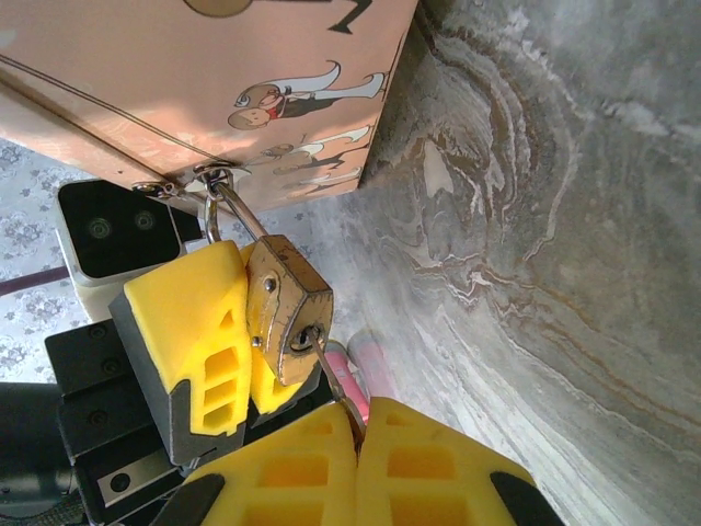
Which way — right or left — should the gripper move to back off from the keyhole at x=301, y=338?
right
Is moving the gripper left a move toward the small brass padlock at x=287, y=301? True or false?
true
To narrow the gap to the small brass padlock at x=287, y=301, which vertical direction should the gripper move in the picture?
up
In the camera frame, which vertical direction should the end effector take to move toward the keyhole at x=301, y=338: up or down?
up
